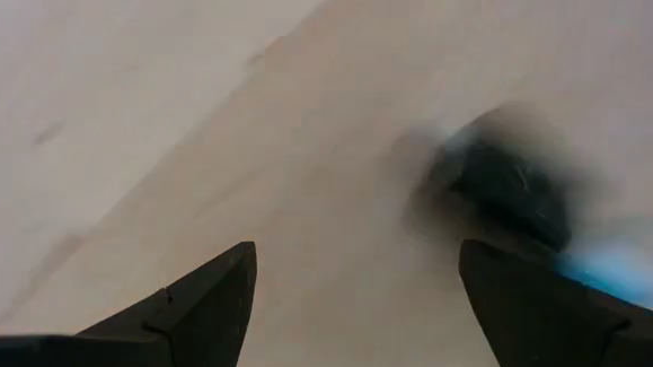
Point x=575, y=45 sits 5.2 in from the camera.
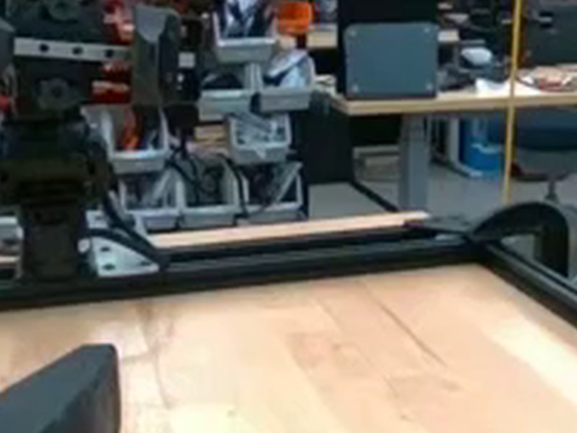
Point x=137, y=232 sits 32.6 in from the camera.
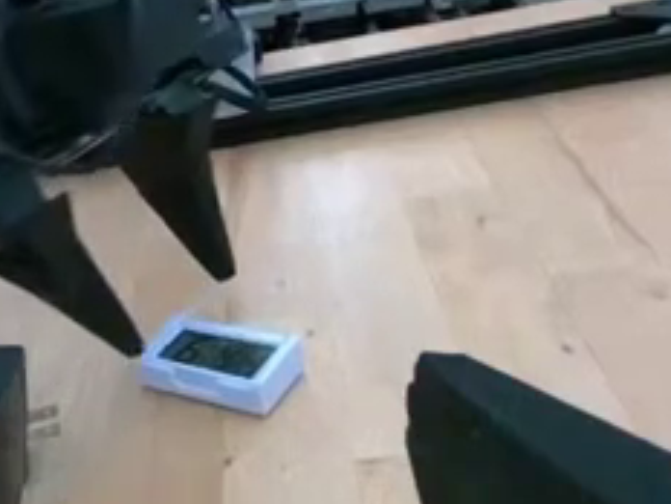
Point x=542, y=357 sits 15.1 in from the camera.
